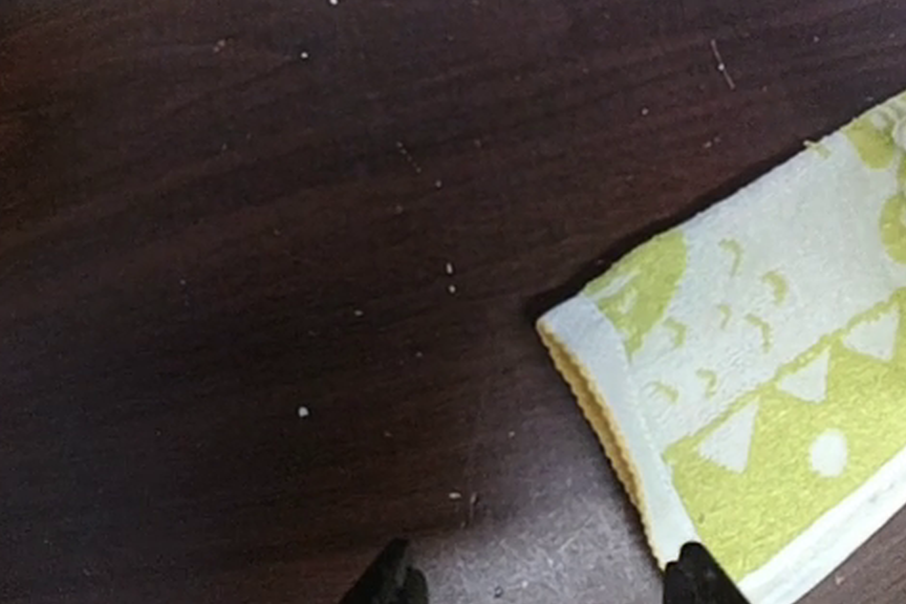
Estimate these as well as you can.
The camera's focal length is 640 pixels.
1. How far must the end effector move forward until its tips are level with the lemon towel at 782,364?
3.7 inches
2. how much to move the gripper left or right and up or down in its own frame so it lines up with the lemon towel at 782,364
2.9 inches to the right and 1.0 inches down
